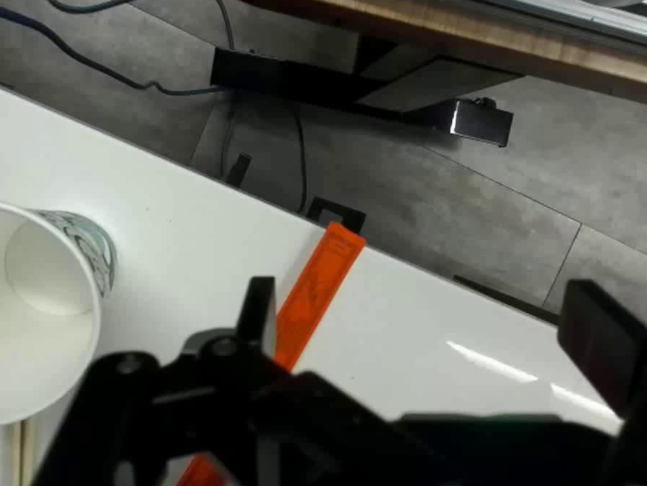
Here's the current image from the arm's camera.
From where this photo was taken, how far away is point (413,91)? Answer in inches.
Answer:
30.5 inches from the camera.
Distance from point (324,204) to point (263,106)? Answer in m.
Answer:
~0.259 metres
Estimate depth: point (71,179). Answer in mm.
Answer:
Roughly 302 millimetres from the viewpoint.
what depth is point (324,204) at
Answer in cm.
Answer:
That's 119.0 centimetres.
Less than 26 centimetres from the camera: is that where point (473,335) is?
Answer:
no
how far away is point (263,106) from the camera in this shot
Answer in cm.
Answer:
Depth: 119.2 centimetres.
